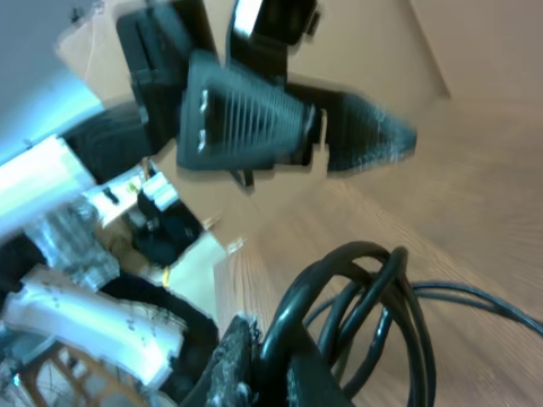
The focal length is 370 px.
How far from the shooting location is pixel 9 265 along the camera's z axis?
1.295 ft

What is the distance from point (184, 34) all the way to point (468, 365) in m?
0.447

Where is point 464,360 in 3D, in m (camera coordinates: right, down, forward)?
(0.224, 0.182, 0.417)

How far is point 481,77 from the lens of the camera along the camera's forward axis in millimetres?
805

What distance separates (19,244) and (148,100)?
24.4cm

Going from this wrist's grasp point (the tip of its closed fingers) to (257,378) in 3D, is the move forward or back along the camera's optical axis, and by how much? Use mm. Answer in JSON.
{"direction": "back", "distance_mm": 32}

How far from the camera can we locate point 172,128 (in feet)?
1.001

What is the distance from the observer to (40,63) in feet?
9.520

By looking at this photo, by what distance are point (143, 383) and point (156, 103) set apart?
1.102 feet

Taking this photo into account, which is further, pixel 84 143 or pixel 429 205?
pixel 429 205

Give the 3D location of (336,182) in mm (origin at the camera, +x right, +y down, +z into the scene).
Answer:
(179, -57, 1001)

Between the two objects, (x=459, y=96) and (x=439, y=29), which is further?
(x=459, y=96)

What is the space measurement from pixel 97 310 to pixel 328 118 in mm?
358

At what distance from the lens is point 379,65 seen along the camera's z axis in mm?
1004

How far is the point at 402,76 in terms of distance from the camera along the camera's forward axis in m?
1.024

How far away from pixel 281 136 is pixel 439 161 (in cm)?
69.8

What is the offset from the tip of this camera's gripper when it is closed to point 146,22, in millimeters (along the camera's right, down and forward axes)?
(-93, -166, 171)

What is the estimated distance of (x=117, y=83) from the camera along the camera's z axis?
0.870 m

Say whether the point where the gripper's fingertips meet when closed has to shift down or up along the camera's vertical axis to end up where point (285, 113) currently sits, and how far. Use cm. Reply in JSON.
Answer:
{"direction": "up", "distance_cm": 7.7}

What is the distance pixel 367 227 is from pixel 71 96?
3.069 m

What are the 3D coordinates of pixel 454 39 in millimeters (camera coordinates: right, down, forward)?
(411, -370, 806)

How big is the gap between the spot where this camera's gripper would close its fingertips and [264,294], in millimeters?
714

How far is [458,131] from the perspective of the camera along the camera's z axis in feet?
2.668

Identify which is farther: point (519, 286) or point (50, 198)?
point (519, 286)

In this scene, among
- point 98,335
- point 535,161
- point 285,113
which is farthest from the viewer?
point 535,161

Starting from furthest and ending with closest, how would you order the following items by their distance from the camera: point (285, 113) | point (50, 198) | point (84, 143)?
point (50, 198) → point (84, 143) → point (285, 113)

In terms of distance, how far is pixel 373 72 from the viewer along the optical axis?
1.009 meters
